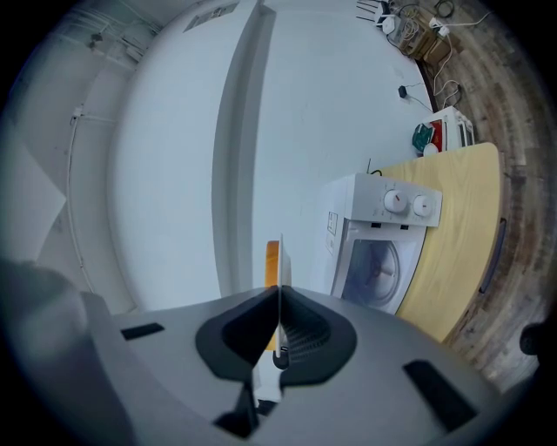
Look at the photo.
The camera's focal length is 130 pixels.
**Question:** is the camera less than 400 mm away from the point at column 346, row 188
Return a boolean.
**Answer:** true

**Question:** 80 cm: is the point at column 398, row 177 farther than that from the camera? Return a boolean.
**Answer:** false

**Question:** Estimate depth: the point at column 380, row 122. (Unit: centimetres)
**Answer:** 52.1 cm

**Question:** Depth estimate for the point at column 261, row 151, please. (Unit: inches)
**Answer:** 27.3 in

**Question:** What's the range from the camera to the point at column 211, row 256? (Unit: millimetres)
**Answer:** 682 mm

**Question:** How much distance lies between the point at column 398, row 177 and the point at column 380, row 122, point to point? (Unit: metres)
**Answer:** 0.468 m

